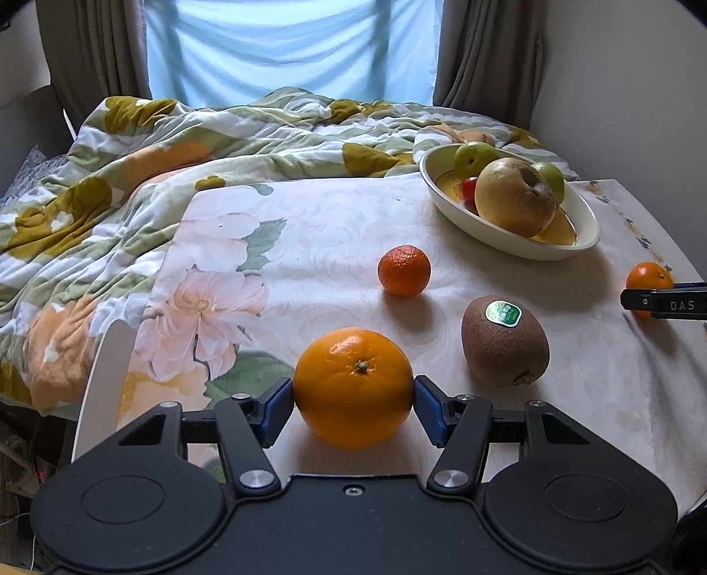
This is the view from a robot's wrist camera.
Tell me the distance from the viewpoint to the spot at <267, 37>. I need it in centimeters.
Around 100.2 cm.

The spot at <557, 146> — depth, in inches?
The camera is 40.4 in from the spot at <557, 146>.

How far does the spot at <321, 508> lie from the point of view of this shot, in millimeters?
54 mm or so.

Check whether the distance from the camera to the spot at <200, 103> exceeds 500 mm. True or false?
True

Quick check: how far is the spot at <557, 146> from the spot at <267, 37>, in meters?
The distance is about 1.285 m.

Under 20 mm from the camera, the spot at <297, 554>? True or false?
False

